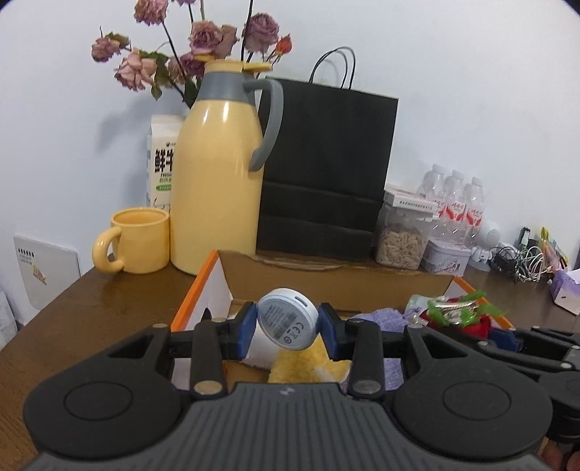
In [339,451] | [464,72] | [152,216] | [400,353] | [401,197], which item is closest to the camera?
[339,451]

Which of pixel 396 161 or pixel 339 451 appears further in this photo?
pixel 396 161

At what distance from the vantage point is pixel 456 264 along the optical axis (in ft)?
1.65

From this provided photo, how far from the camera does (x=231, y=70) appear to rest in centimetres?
30.7

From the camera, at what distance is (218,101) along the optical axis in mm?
318

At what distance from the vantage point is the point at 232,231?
0.37 meters

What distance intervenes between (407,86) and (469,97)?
184 mm

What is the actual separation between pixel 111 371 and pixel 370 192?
18.95 inches

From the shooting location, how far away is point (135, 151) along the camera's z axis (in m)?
0.56

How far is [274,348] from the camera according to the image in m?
0.20

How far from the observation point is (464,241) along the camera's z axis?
1.838 feet

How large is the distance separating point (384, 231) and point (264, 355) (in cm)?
37.8

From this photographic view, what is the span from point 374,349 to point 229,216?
30.8 centimetres

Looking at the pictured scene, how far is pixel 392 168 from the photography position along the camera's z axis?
1.879 ft

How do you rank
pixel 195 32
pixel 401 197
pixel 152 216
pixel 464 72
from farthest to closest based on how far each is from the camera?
1. pixel 464 72
2. pixel 401 197
3. pixel 152 216
4. pixel 195 32

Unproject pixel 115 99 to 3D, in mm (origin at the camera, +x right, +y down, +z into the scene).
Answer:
(-442, -363, 516)

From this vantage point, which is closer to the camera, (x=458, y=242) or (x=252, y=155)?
(x=252, y=155)

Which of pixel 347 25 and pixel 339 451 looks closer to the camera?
pixel 339 451

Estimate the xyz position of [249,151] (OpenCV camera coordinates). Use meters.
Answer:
(-0.051, -0.119, 0.339)

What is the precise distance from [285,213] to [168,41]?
515mm

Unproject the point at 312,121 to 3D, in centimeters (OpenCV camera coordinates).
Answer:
(4.3, -21.4, 44.9)

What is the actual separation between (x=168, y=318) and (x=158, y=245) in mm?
127

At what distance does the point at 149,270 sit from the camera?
35.9 cm
